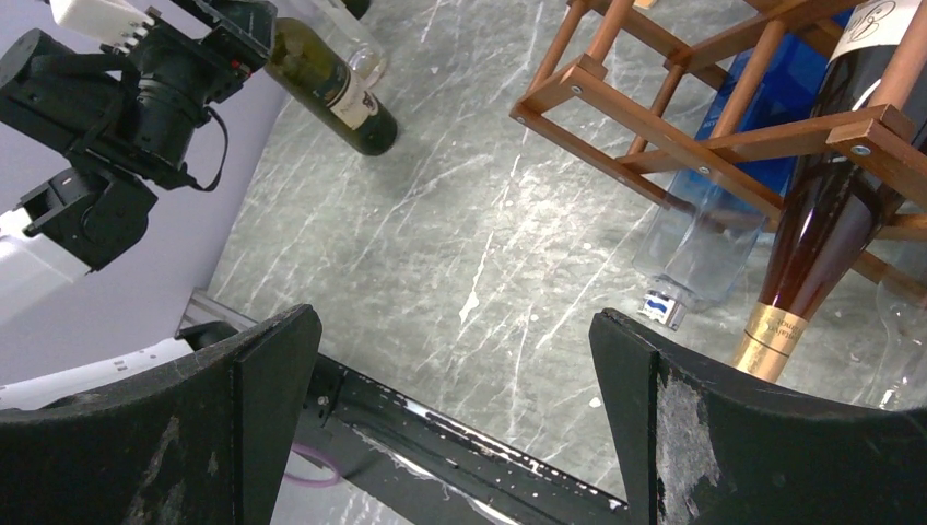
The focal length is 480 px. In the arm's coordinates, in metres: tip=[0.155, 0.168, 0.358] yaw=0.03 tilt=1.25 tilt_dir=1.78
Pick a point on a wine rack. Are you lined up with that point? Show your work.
Wine rack: at (870, 131)
Where the gripper would land if lowered vertically: (642, 388)
Error right in the image ≈ 0.147 m
Error up in the image ≈ 0.091 m
Image right, in the arm's axes = (cos(yaw), sin(yaw)) = (cos(0.03), sin(0.03)) = (1.000, 0.030)
Image up, in the arm's axes = (-sin(yaw), cos(yaw)) = (-0.030, 1.000)
Move = error right · image right + error up · image up = 0.147 · (1.000, 0.030) + 0.091 · (-0.030, 1.000) = (0.144, 0.095) m
Goal = tip + move = (0.155, 0.168) + (0.144, 0.095) = (0.299, 0.263) m
Distance to move = √(0.144² + 0.095²) = 0.173 m
Lined up (within 0.02 m)? 0.173 ≥ 0.02, so no
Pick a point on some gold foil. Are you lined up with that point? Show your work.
Gold foil: at (774, 330)
Where the gripper would land if lowered vertically: (642, 388)
Error right in the image ≈ 0.104 m
Error up in the image ≈ 0.022 m
Image right, in the arm's axes = (cos(yaw), sin(yaw)) = (cos(0.03), sin(0.03)) = (1.000, 0.030)
Image up, in the arm's axes = (-sin(yaw), cos(yaw)) = (-0.030, 1.000)
Move = error right · image right + error up · image up = 0.104 · (1.000, 0.030) + 0.022 · (-0.030, 1.000) = (0.103, 0.025) m
Goal = tip + move = (0.155, 0.168) + (0.103, 0.025) = (0.258, 0.193) m
Distance to move = √(0.103² + 0.025²) = 0.106 m
Lined up (within 0.02 m)? 0.106 ≥ 0.02, so no
